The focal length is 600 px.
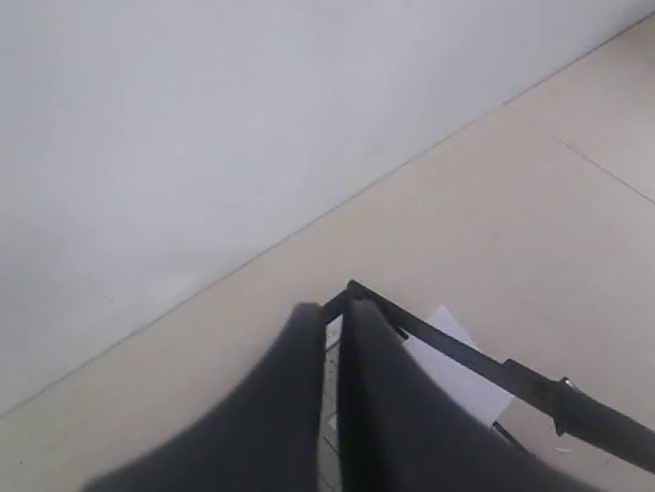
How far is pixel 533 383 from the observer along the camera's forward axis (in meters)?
0.471

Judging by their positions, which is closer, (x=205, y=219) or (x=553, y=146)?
(x=205, y=219)

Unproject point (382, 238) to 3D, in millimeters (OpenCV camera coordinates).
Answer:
(65, -10, 712)

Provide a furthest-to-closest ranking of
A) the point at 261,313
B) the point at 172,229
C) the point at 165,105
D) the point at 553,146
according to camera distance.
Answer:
1. the point at 553,146
2. the point at 261,313
3. the point at 172,229
4. the point at 165,105

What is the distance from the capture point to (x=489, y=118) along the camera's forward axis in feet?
2.740

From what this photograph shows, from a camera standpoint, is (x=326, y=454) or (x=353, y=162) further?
(x=353, y=162)

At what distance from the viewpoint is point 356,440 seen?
8.5 cm

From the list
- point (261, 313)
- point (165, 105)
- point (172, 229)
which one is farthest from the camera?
point (261, 313)

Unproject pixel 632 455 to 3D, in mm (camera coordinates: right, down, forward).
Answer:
(204, 139, 413)

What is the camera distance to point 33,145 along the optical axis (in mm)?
426

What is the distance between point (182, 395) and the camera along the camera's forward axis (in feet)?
1.972

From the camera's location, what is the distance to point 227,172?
0.573 metres

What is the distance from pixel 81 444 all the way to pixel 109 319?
0.114 meters

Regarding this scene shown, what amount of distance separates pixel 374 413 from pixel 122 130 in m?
0.435

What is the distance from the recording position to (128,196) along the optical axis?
51.3cm

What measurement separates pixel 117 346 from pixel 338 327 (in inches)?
22.72

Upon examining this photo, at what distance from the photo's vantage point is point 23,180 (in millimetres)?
440

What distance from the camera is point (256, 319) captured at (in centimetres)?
64.9

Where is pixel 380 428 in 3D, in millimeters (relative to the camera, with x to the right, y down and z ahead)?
(6, 21, 71)

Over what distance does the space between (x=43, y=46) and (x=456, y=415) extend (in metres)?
0.392

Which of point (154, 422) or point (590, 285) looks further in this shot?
point (590, 285)

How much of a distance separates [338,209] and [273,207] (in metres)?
0.111

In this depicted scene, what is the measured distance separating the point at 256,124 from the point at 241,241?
154 millimetres
